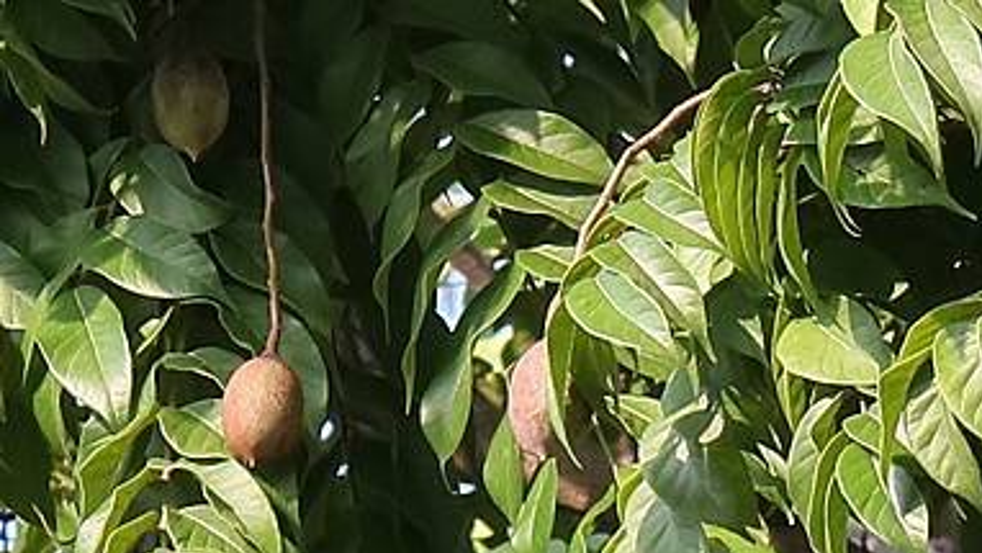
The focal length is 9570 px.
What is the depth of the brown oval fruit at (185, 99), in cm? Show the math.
Opposite edges: (195, 51), (195, 159)
Actual size ≈ 6.1 cm
Size in pixels = 159 - 51 = 108 px
Distance = focal length * actual size / size in pixels = 9570 * 6.1 / 108 = 540.5 cm
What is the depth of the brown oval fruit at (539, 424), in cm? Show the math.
Opposite edges: (513, 365), (591, 505)
Actual size ≈ 8.7 cm
Size in pixels = sqrt((591 - 513)^2 + (505 - 365)^2) = 160 px
Distance = focal length * actual size / size in pixels = 9570 * 8.7 / 160 = 520.4 cm
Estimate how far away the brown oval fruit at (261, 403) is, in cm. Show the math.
Opposite edges: (262, 354), (261, 466)
Actual size ≈ 6.0 cm
Size in pixels = sqrt((262 - 261)^2 + (466 - 354)^2) = 112 px
Distance = focal length * actual size / size in pixels = 9570 * 6.0 / 112 = 512.7 cm
